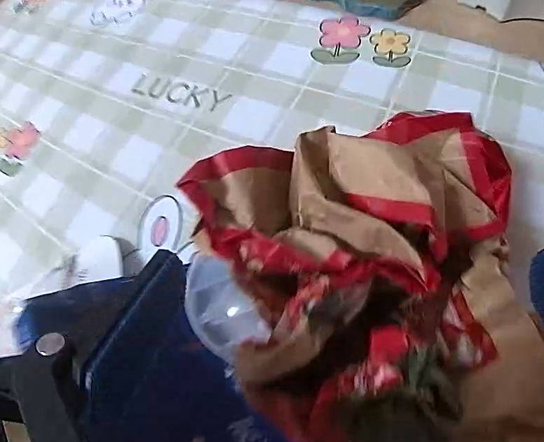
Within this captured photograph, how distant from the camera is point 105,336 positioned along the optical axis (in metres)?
0.09

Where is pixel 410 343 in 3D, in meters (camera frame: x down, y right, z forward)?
(0.038, 0.040, 0.122)

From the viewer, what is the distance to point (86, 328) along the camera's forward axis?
0.290 feet

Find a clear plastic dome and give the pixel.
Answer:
(223, 309)

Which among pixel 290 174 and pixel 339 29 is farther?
pixel 339 29

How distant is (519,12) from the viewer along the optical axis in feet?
1.02

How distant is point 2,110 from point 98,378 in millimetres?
406

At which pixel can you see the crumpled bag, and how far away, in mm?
(380, 246), 135 mm

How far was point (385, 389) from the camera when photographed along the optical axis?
0.392 feet

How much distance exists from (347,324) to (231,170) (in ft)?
0.22

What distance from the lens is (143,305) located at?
0.330 ft

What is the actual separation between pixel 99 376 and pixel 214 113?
0.835 feet

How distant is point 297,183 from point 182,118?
0.19 metres

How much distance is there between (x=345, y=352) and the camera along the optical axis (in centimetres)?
12.8

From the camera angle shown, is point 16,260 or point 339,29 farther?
point 339,29

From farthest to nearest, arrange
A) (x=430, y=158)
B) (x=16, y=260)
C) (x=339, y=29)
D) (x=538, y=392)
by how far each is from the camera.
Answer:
(x=339, y=29), (x=16, y=260), (x=430, y=158), (x=538, y=392)

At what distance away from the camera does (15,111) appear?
1.204 feet

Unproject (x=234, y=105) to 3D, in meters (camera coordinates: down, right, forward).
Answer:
(-0.083, -0.029, 0.308)

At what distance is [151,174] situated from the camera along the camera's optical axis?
0.972ft
